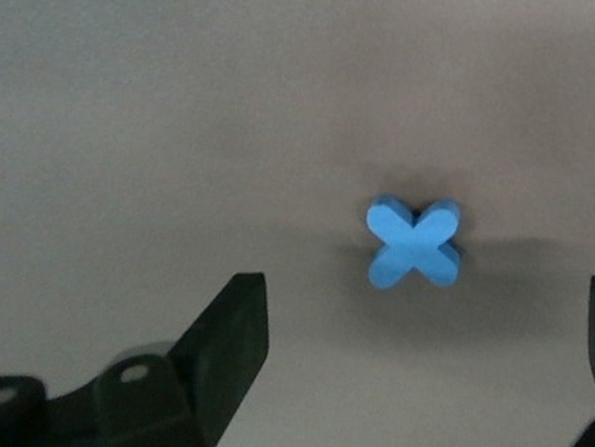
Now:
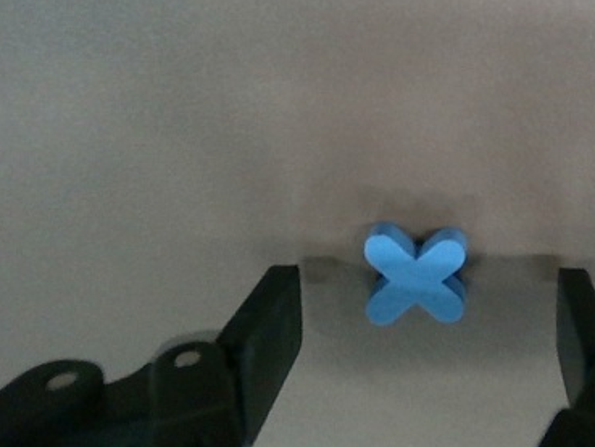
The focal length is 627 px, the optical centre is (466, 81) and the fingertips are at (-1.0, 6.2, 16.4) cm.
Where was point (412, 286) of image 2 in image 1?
[410, 252]
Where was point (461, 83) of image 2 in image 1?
[454, 67]
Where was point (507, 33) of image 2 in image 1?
[493, 21]
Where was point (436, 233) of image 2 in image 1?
[431, 204]
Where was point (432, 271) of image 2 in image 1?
[428, 239]
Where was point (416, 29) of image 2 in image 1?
[411, 19]
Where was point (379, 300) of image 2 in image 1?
[380, 265]
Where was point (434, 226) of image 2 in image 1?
[430, 198]
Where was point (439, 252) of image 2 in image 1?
[434, 221]
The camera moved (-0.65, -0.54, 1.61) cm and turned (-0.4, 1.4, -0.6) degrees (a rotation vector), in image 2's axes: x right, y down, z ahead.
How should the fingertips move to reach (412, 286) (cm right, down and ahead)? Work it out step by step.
Same point in image 1: (410, 252)
Lens distortion: small
With the camera's turn undone = (410, 252) rotated by (0.4, -1.4, 0.6) degrees = (393, 247)
Shift in y = 247 - 286 = -39 px
Pixels from centre = 247 - 81 = 166 px
Depth = (focal length * move down - pixels from centre * move ahead) / shift = (627 * (-0.54) - 166 * 1.61) / (-39) = (-338.58 - 267.26) / (-39) = -605.84 / (-39) = 15.5 cm
Right of the camera = (x - centre x) * depth / focal length = (412 - 466) * 15.5 / 627 = -1.3 cm
Down from the camera = (y - centre y) * depth / focal length = (286 - 81) * 15.5 / 627 = 5.1 cm
Offset = (right, down, depth) - fingertips = (-1.3, 5.1, 15.5) - (-1.0, 6.2, 16.4) = (-0.3, -1.1, -0.9) cm
Between the fingers? maybe
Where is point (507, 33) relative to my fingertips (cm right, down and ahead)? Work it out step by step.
Same point in image 1: (493, 21)
Lens distortion: small
With the camera's turn undone = (493, 21) rotated by (0.4, -1.4, 0.6) degrees = (478, 17)
Shift in x = 478 - 507 = -29 px
Pixels from centre = 478 - 466 = 12 px
Depth = (focal length * move right - pixels from centre * move ahead) / shift = (627 * (-0.65) - 12 * 1.61) / (-29) = (-407.55 - 19.32) / (-29) = -426.87 / (-29) = 14.7 cm
Right of the camera = (x - centre x) * depth / focal length = (507 - 466) * 14.7 / 627 = 1.0 cm
Down from the camera = (y - centre y) * depth / focal length = (33 - 81) * 14.7 / 627 = -1.1 cm
Offset = (right, down, depth) - fingertips = (1.0, -1.1, 14.7) - (-1.0, 6.2, 16.4) = (2.0, -7.3, -1.7) cm
Between the fingers? no
